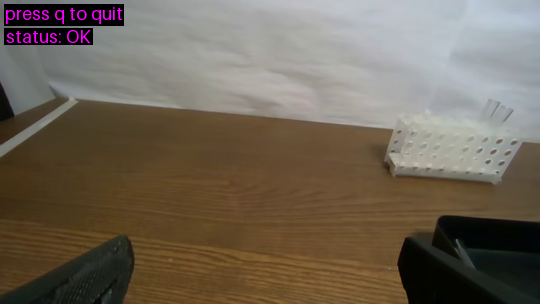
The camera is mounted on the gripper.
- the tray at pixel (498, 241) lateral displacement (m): right by 0.27
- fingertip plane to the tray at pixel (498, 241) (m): 0.19
